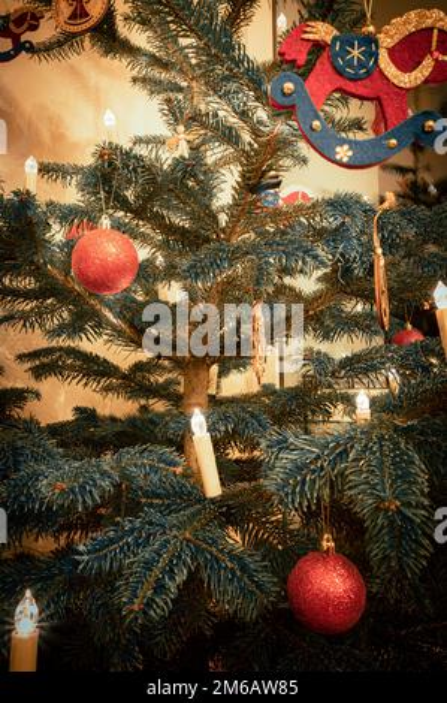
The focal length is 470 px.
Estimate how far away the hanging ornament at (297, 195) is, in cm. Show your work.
Opposite edges: (280, 198), (314, 195)
True span: about 13.8 cm
Apparent span = sqrt((314 - 280)^2 + (198 - 195)^2) = 34 px
Distance from the camera = focal length * true span / apparent span = 470 * 13.8 / 34 = 190.8 cm
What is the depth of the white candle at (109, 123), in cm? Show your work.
Opposite edges: (108, 108), (110, 140)
True span: about 6.1 cm
Apparent span = sqrt((110 - 108)^2 + (140 - 108)^2) = 32 px
Distance from the camera = focal length * true span / apparent span = 470 * 6.1 / 32 = 89.6 cm
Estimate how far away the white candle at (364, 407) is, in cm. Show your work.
Opposite edges: (363, 390), (363, 421)
True span: about 4.1 cm
Apparent span = 421 - 390 = 31 px
Distance from the camera = focal length * true span / apparent span = 470 * 4.1 / 31 = 62.2 cm
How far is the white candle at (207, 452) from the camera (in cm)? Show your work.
Opposite edges: (195, 408), (213, 497)
True span: about 10.6 cm
Apparent span = sqrt((213 - 195)^2 + (497 - 408)^2) = 91 px
Distance from the camera = focal length * true span / apparent span = 470 * 10.6 / 91 = 54.7 cm
